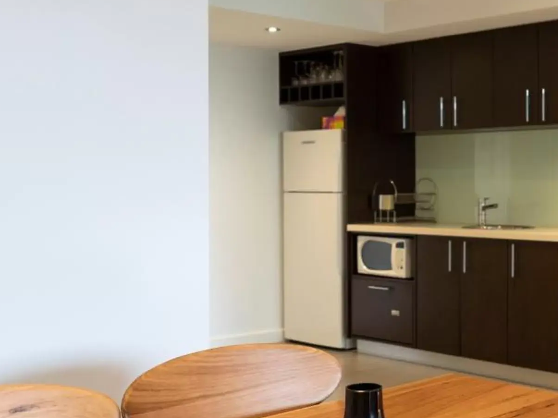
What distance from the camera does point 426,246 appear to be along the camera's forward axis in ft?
19.1

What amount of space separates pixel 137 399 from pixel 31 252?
0.73 metres

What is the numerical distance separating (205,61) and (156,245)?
0.58 metres

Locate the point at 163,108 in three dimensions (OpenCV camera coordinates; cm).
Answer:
(-33, -29, 257)

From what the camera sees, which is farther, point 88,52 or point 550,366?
point 550,366

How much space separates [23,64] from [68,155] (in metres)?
0.26

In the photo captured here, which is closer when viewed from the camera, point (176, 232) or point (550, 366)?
point (176, 232)

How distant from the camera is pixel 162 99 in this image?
257 cm

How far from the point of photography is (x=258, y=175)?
6.83 metres

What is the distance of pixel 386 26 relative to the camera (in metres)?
6.05

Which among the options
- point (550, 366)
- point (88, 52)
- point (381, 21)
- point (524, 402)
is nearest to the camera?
point (524, 402)

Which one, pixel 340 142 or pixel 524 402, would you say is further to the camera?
pixel 340 142

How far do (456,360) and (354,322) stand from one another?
0.90 m

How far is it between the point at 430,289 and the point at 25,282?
3848 millimetres

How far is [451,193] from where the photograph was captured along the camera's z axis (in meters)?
6.49

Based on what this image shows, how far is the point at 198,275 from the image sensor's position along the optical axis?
8.67 feet

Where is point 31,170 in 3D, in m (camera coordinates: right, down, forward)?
(-0.63, -0.10, 2.34)

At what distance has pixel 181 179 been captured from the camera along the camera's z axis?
2607mm

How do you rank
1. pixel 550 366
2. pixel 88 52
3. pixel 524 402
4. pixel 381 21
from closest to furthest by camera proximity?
pixel 524 402 < pixel 88 52 < pixel 550 366 < pixel 381 21

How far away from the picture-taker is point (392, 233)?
6.03m

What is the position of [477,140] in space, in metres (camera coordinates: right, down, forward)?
(1.48, -0.51, 6.27)

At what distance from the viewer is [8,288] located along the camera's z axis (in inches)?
91.1

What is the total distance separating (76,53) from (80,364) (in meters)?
0.84
